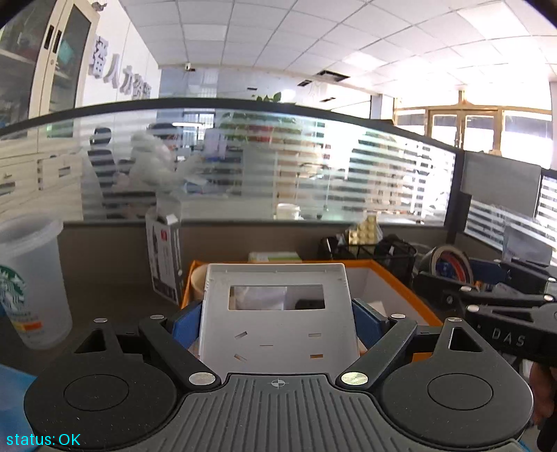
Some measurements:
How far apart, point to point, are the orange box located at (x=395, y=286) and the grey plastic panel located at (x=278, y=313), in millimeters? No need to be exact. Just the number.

272

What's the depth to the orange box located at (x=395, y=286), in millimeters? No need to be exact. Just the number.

346

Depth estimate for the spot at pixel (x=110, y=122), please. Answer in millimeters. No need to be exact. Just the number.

346

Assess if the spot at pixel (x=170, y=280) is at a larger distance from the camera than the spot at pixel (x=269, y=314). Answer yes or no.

yes

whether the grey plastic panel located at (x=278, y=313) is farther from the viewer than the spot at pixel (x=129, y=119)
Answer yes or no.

no

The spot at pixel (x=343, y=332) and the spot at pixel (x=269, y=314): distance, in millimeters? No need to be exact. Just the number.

40

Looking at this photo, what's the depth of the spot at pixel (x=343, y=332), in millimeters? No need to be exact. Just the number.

126

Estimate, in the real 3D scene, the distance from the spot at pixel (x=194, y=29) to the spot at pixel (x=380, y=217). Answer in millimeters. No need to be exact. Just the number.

3442

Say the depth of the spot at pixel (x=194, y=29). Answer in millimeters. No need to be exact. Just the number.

2346

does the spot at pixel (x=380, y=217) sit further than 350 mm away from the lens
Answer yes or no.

yes

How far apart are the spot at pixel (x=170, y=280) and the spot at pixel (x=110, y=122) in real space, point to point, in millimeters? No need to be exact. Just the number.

299

